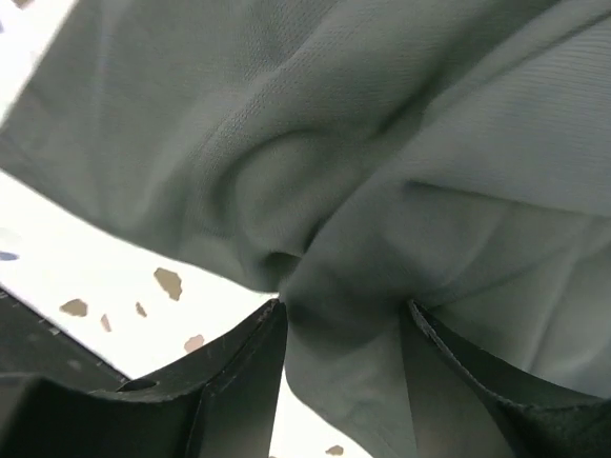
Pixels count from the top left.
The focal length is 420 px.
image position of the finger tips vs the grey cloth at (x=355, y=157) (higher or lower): lower
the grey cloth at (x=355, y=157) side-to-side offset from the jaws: 5 mm right
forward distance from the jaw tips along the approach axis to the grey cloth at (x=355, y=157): 35 mm
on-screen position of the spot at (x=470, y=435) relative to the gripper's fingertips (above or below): below
